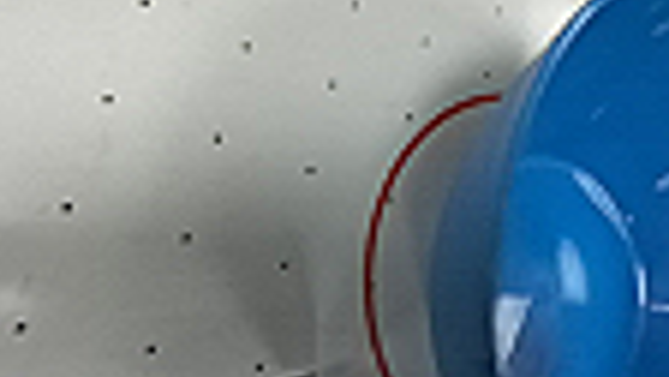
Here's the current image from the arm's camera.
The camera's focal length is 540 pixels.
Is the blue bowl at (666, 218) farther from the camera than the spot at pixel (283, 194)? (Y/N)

Y.

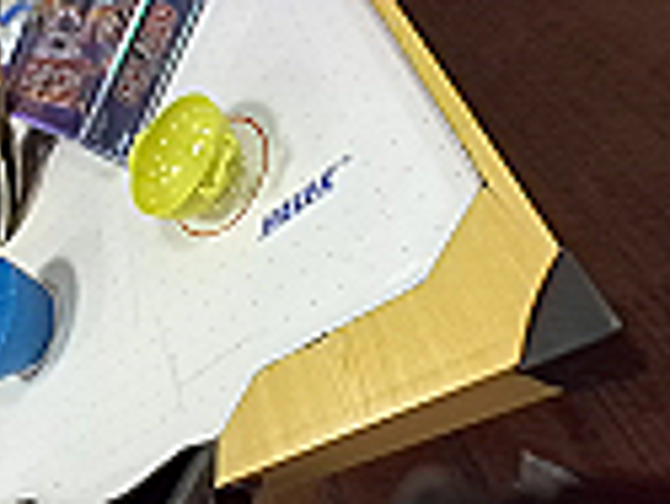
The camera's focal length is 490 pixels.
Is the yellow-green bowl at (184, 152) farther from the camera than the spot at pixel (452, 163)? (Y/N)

Y.

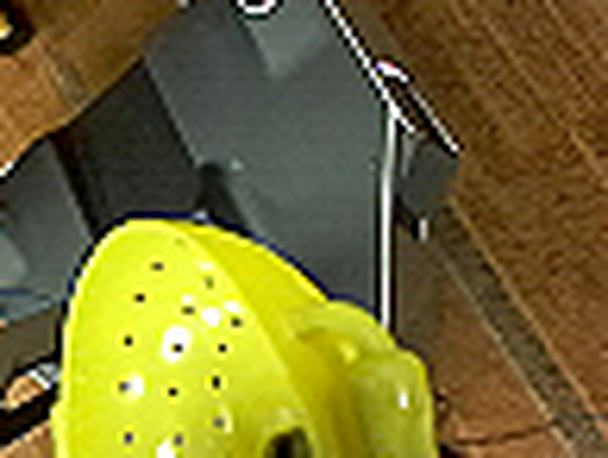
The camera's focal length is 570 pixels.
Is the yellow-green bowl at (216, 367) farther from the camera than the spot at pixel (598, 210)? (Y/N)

N.

